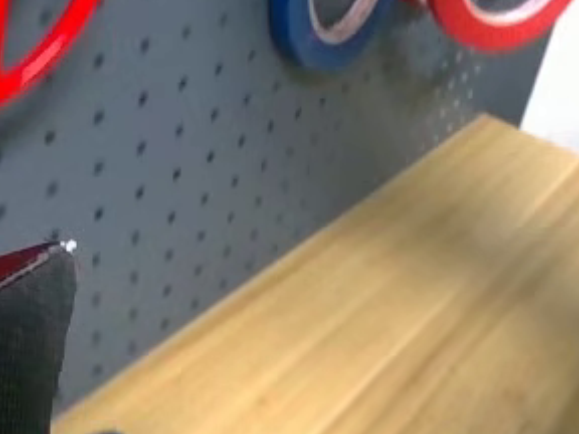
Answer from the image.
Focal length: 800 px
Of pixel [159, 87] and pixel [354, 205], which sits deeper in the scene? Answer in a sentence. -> Pixel [354, 205] is further away.
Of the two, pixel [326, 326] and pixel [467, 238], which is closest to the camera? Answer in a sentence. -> Pretty sure it's pixel [326, 326].
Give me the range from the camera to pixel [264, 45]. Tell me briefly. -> Approximately 375 millimeters.
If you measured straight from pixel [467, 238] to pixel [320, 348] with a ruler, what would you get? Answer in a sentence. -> My estimate is 159 millimeters.
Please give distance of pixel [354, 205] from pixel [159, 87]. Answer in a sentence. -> My estimate is 255 millimeters.
